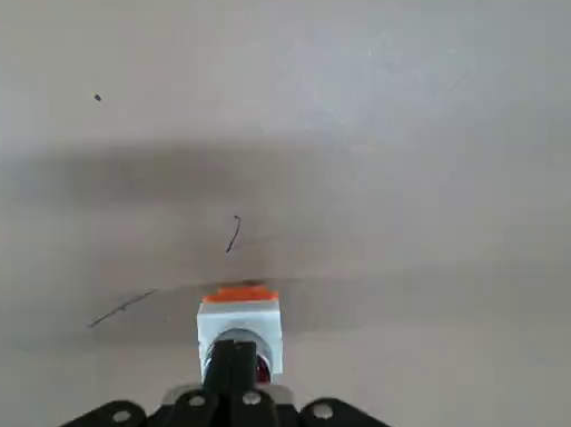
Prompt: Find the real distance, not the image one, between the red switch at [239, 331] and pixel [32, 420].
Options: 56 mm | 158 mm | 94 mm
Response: 158 mm

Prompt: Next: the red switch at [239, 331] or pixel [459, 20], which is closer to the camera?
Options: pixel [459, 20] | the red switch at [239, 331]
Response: the red switch at [239, 331]

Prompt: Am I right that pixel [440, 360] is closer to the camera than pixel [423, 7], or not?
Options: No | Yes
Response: No

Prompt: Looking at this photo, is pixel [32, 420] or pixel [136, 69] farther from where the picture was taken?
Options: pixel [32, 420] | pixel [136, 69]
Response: pixel [32, 420]

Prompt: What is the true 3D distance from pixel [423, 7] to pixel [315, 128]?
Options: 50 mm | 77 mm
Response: 77 mm

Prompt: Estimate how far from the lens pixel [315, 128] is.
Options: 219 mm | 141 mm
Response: 219 mm

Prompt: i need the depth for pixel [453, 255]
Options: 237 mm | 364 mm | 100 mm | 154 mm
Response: 237 mm

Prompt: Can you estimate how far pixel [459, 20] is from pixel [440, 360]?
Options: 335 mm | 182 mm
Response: 182 mm

